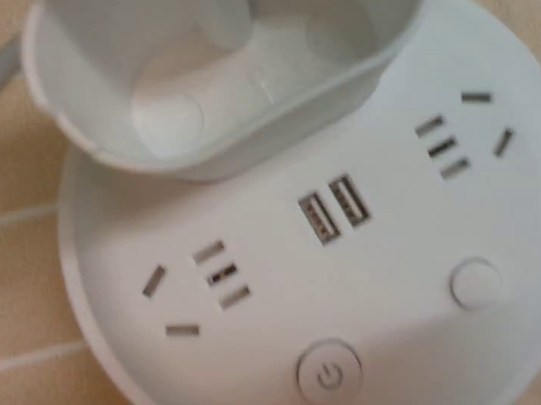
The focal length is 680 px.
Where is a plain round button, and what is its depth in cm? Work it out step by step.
Pixel: (476, 284)
Endpoints: (450, 288), (502, 279)
Size in pixels = sqrt((502 - 450)**2 + (288 - 279)**2) = 53 px
Physical size ~ 1.2 cm
Distance from the camera = focal length * physical size / size in pixels = 680 * 1.2 / 53 = 15.4 cm
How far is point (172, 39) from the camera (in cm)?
16.2
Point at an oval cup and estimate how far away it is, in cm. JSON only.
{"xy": [214, 41], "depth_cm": 15.9}
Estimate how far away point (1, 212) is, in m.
0.179
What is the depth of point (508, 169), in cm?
16.6
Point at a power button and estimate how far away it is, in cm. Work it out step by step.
Pixel: (327, 373)
Endpoints: (297, 383), (359, 362)
Size in pixels = sqrt((359 - 297)**2 + (383 - 362)**2) = 65 px
Physical size ~ 1.5 cm
Distance from the camera = focal length * physical size / size in pixels = 680 * 1.5 / 65 = 15.7 cm
